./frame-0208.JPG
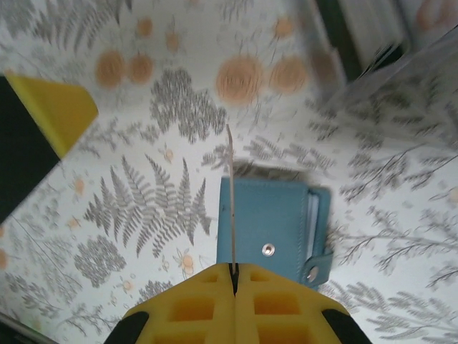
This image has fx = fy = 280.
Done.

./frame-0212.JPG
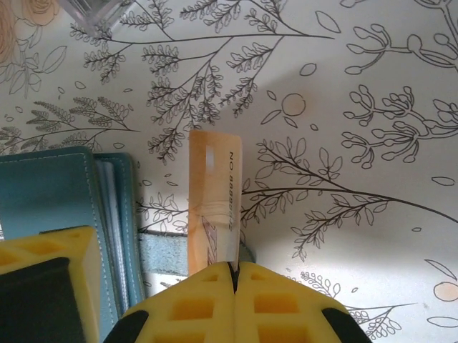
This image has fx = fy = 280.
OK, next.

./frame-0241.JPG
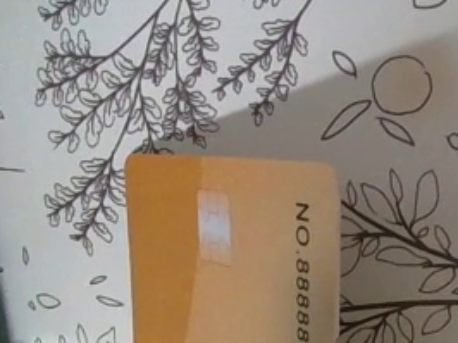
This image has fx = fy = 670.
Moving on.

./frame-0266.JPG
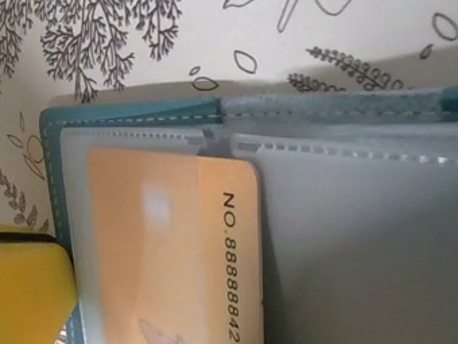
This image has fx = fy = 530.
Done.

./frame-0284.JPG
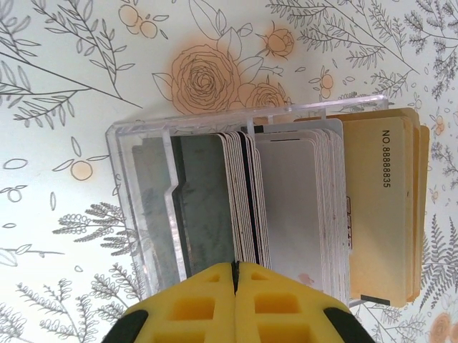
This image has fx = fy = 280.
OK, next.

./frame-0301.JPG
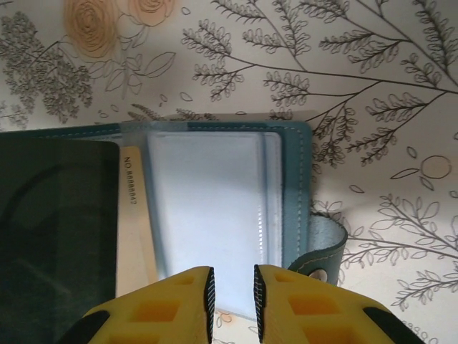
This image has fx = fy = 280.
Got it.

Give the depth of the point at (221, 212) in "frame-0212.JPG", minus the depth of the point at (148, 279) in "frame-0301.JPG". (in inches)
-2.7 in.
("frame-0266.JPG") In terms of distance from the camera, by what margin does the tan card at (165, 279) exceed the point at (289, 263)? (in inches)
0.8 in.
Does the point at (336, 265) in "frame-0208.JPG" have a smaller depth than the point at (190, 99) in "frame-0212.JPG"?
No.
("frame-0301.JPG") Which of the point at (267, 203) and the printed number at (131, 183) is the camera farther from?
The printed number at (131, 183).
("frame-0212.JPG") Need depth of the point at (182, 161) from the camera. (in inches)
5.1 in.
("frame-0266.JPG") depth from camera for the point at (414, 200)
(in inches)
2.7 in.
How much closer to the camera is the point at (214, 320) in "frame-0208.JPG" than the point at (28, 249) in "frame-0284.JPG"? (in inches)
2.6 in.
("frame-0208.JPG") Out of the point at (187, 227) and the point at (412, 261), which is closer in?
The point at (412, 261).
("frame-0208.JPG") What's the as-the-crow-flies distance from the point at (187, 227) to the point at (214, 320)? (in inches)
7.9 in.
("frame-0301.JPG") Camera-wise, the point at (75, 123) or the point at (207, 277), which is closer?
The point at (207, 277).
